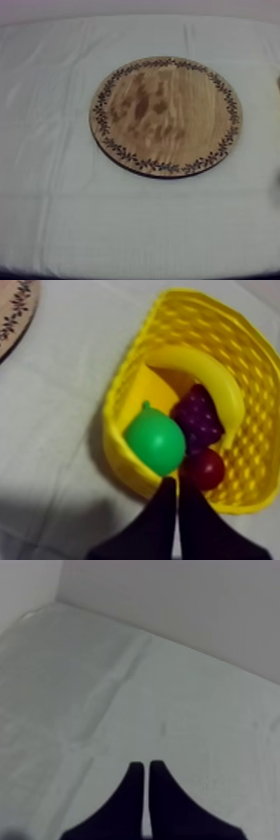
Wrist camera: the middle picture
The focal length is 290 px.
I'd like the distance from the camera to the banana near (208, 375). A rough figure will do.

30 centimetres

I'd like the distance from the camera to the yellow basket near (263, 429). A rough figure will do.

31 centimetres

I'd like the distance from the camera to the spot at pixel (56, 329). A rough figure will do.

33 centimetres

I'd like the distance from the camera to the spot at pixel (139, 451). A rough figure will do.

26 centimetres

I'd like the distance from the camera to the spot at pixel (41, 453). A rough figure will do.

28 centimetres

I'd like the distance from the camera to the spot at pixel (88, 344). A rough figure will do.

34 centimetres

